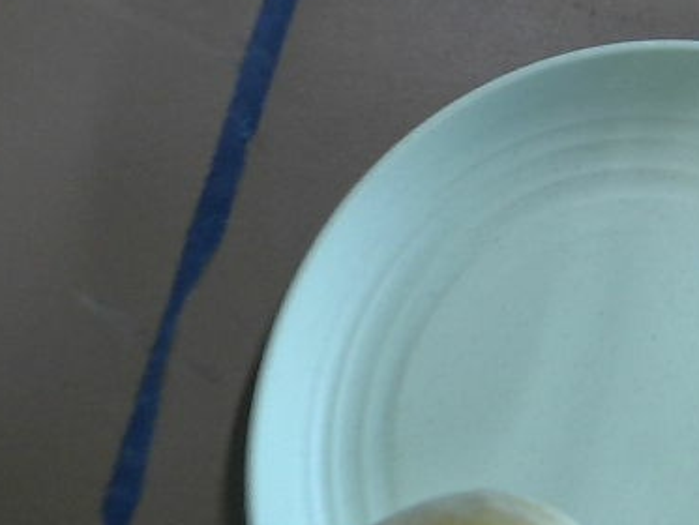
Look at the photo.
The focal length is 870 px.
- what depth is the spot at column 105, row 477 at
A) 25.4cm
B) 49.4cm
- A
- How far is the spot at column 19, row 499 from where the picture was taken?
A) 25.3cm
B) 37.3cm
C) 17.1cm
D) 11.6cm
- A
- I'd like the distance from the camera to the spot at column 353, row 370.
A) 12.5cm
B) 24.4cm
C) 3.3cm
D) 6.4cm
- B
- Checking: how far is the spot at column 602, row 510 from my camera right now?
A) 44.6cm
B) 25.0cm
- B
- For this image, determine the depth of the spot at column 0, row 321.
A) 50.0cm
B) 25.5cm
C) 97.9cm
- B
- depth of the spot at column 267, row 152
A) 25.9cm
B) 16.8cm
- A
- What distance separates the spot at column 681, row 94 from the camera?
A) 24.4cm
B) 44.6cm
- A
